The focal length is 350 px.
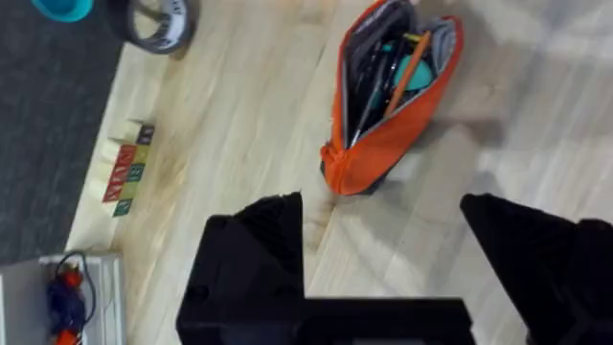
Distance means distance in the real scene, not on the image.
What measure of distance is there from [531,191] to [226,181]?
38.5cm

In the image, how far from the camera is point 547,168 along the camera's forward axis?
0.388m

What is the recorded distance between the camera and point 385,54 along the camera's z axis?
408 millimetres

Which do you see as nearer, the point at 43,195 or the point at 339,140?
the point at 339,140

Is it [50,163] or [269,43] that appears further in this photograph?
[50,163]

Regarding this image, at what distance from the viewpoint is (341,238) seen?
1.498ft

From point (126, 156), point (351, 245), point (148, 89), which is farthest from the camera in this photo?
point (148, 89)

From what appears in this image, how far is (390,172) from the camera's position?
0.437 meters

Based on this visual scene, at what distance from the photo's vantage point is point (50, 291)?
21.26 inches

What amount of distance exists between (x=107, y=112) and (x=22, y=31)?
69.86 inches

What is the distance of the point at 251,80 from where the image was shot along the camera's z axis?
1.606 feet

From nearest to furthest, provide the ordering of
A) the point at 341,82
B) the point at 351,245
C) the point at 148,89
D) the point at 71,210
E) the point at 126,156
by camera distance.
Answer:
the point at 341,82, the point at 351,245, the point at 126,156, the point at 148,89, the point at 71,210

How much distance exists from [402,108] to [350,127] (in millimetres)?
62

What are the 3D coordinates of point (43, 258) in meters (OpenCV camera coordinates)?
(-0.409, 0.129, 0.548)

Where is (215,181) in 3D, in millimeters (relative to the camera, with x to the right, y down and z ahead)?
(-128, 8, 510)

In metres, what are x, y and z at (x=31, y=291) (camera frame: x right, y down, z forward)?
(-0.406, 0.172, 0.520)

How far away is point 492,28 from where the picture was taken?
0.401 meters

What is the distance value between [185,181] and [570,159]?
49.3 centimetres

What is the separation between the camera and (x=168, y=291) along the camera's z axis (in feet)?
1.767

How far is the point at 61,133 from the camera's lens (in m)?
1.755

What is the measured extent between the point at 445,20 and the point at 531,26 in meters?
0.111

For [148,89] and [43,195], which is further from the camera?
[43,195]

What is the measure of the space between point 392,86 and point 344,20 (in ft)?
0.386
